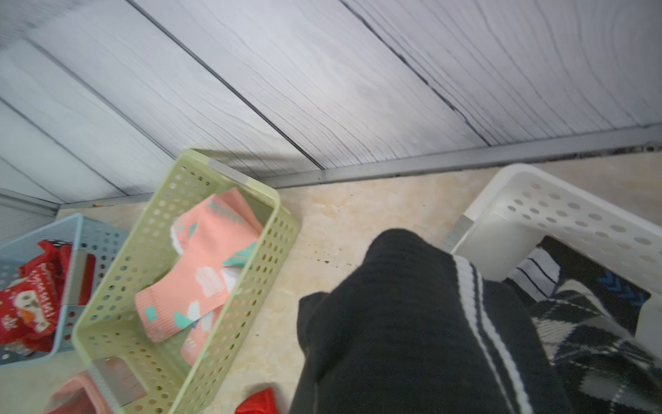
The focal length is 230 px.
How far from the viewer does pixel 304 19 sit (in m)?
0.186

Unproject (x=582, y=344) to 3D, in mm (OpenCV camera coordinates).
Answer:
(166, 74, 149)

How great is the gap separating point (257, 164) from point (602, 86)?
0.398 meters

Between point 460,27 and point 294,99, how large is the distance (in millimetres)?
162

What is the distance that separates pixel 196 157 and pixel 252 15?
0.739 ft

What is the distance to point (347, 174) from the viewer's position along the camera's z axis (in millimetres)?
355

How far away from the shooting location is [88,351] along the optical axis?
0.305m

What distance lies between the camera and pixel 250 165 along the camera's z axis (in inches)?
15.43

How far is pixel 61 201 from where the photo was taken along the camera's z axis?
0.602 m

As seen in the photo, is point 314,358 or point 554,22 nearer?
point 314,358

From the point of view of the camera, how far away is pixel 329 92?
246mm

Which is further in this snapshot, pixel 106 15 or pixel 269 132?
pixel 269 132

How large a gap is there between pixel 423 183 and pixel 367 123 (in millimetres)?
106

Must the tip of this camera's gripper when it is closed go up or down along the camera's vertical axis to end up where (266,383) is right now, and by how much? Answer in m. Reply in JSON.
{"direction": "down", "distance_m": 0.148}

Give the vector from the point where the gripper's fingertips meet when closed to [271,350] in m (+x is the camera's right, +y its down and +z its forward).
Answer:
(-0.075, 0.112, 0.218)

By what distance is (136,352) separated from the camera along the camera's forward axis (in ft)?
1.097

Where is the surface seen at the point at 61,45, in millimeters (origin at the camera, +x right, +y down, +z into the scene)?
(-272, -168, 239)

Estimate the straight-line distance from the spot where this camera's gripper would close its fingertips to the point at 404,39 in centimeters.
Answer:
21.9

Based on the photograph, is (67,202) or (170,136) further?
(67,202)

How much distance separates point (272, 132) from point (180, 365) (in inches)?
13.57

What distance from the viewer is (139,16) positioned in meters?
0.202

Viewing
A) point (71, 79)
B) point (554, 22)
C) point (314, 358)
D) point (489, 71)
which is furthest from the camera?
point (71, 79)

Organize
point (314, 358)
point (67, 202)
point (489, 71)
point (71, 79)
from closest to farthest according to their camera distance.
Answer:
point (314, 358), point (489, 71), point (71, 79), point (67, 202)

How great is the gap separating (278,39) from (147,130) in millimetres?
265

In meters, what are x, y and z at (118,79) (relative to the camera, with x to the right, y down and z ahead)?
(-0.243, -0.153, 0.271)

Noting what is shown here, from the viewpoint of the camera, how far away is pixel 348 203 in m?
0.335

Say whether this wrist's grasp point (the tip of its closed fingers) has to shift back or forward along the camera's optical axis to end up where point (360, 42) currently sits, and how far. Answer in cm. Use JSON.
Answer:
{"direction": "forward", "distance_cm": 10.1}
